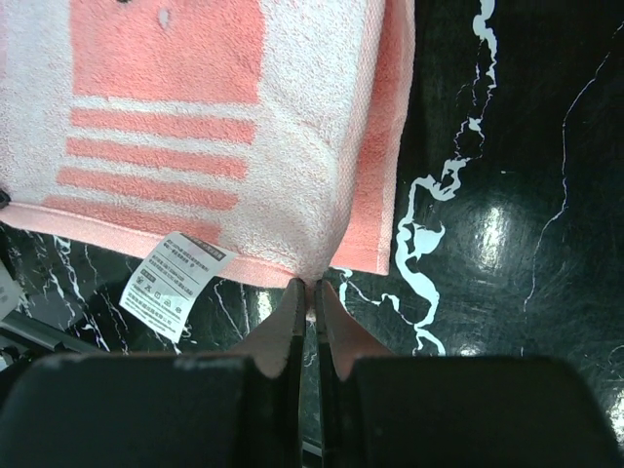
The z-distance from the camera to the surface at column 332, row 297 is 4.8 inches.
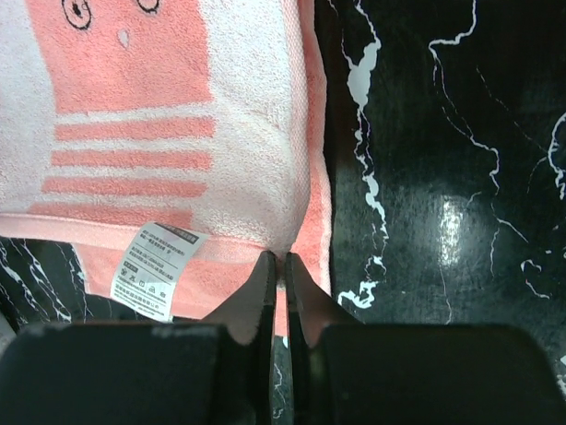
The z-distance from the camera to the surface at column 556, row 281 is 6.6 inches.
